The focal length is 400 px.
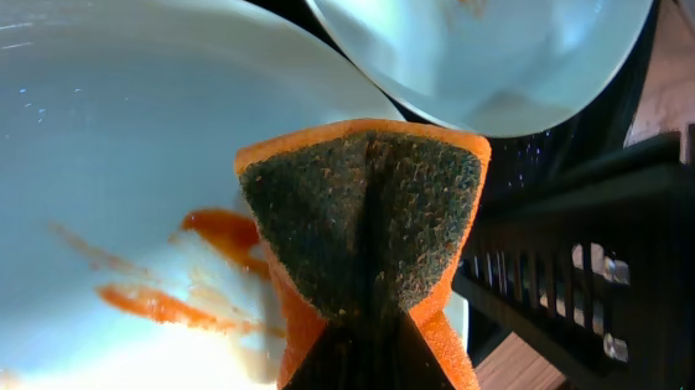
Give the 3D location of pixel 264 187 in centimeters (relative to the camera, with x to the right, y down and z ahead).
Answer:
(-1.8, -0.2, 8.8)

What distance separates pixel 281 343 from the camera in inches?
5.39

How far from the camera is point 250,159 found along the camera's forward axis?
8.8 cm

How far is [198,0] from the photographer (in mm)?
106

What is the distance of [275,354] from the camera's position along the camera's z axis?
13.6cm

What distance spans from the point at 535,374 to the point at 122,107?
0.766 feet

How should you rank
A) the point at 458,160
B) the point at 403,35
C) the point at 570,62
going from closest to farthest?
the point at 458,160
the point at 403,35
the point at 570,62

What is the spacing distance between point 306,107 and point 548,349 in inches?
4.01

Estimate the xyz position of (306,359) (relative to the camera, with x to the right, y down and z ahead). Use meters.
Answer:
(-0.007, 0.028, 0.069)

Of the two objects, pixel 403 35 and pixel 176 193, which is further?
pixel 403 35

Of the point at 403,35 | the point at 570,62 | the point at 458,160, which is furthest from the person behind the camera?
the point at 570,62

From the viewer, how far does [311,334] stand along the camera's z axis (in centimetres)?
9.1

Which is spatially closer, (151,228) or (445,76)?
(151,228)

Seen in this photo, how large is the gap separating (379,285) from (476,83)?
10.6 centimetres

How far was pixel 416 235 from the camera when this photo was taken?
87 mm

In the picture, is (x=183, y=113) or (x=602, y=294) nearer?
(x=602, y=294)

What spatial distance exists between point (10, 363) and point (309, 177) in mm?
93

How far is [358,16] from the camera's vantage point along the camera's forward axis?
0.131 meters

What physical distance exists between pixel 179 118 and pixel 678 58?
0.898 feet

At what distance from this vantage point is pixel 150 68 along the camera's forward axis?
0.110 meters

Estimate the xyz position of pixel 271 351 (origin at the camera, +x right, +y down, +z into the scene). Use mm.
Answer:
(-25, 52, 136)

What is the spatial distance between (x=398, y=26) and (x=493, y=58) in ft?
0.154

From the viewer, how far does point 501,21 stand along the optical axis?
0.158m
